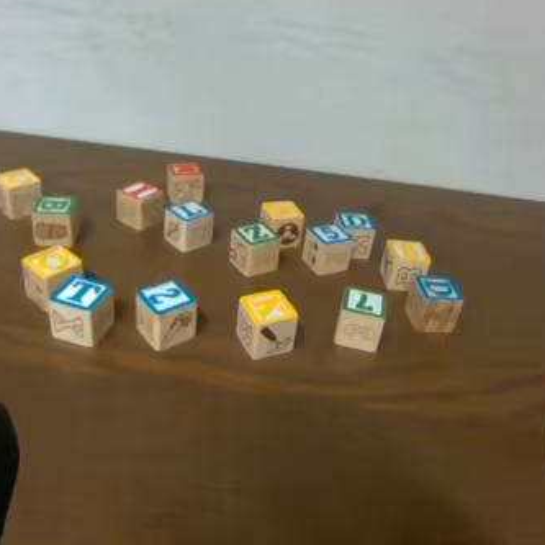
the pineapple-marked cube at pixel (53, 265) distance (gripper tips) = 11.7 in
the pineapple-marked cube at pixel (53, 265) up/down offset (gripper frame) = 3.4 in down
